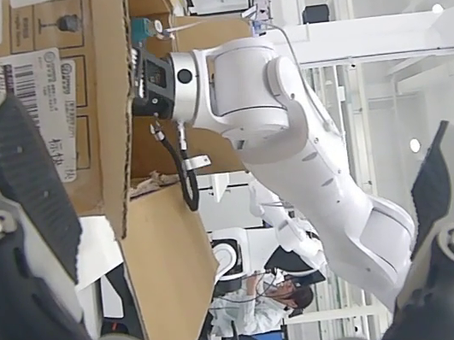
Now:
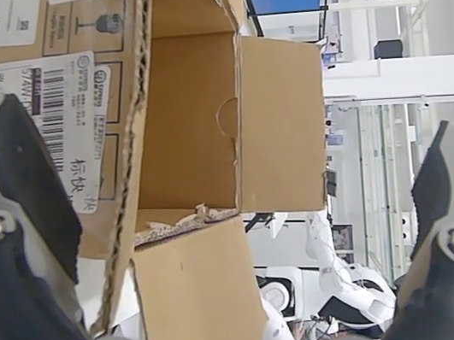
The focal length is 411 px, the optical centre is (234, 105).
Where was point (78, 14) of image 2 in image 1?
[40, 16]
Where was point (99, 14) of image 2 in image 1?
[59, 15]
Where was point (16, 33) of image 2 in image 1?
out of view
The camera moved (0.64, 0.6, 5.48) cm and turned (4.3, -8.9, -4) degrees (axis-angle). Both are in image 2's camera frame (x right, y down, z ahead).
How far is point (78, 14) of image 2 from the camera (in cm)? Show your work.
Match in image 1: (40, 16)
Lens distortion: too large to triangulate
Depth ≈ 22.2 cm
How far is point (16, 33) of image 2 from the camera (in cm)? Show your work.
Match in image 1: out of view, so can't triangulate
Depth ≈ 22.8 cm
